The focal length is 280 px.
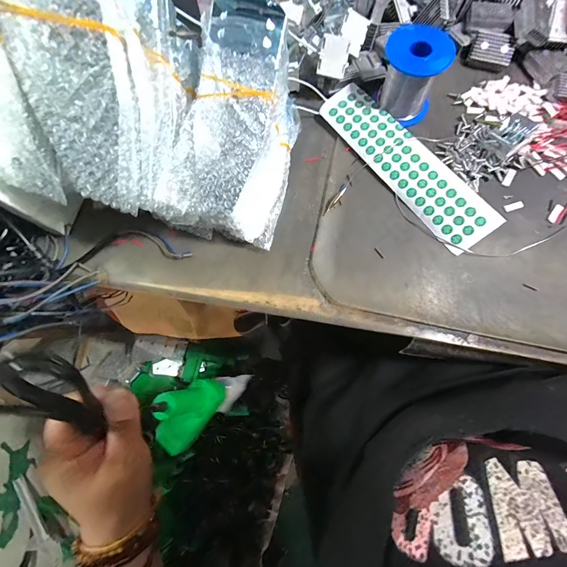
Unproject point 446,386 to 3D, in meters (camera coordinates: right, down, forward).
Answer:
(0.163, 0.104, 0.277)

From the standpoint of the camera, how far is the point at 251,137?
220mm

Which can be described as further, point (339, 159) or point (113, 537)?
point (339, 159)

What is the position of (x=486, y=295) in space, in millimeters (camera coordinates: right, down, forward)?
(194, 11, 265)

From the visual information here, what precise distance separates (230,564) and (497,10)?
124.3cm

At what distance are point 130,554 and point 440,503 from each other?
0.705 ft

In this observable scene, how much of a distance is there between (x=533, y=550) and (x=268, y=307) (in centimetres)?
22.2

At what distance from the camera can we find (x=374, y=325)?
0.262 metres

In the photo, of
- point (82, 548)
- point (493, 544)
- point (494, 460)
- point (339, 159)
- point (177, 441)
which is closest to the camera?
point (493, 544)

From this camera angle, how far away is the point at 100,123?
178 millimetres

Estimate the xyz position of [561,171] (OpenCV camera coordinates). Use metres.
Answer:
(0.301, -0.122, 0.299)

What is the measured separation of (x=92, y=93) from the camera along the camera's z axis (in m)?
0.168

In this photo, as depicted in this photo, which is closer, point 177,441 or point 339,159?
point 339,159

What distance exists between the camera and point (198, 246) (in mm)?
290

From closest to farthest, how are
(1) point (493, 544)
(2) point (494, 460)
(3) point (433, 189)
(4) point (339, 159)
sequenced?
(1) point (493, 544)
(2) point (494, 460)
(3) point (433, 189)
(4) point (339, 159)

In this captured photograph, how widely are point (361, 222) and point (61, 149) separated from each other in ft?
0.843

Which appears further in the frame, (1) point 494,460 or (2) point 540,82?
(2) point 540,82

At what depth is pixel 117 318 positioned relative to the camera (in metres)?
0.553

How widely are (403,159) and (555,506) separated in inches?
11.38

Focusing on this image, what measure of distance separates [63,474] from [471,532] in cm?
25.4

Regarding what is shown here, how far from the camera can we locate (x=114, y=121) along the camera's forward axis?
0.582 feet

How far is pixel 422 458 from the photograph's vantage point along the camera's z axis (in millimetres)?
186

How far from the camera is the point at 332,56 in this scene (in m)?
0.300
